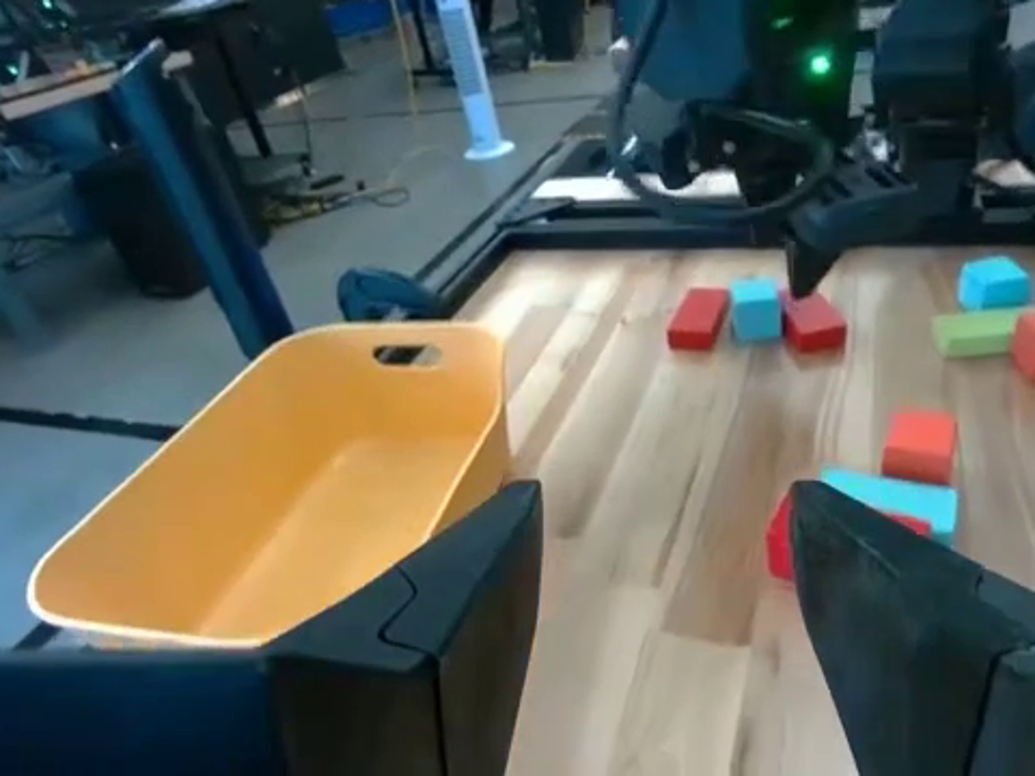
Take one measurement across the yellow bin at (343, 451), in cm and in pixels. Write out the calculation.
Physical size ≈ 21.1 cm
Edges: (80, 633), (497, 341)
Apparent size = sqrt((497 - 80)^2 + (633 - 341)^2) = 509 px
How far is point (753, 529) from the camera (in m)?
0.337
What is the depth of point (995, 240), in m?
0.522
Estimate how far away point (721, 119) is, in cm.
32.5
